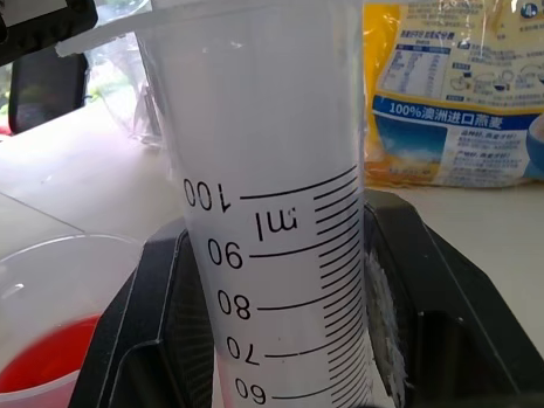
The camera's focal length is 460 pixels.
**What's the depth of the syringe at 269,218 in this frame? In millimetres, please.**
72 mm.

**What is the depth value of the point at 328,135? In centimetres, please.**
7.1 cm.

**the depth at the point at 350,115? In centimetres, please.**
7.4 cm.

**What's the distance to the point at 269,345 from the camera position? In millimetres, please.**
81 mm.

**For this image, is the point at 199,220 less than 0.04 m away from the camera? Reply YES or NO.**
NO.

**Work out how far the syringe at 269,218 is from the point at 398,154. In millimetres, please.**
321 mm.

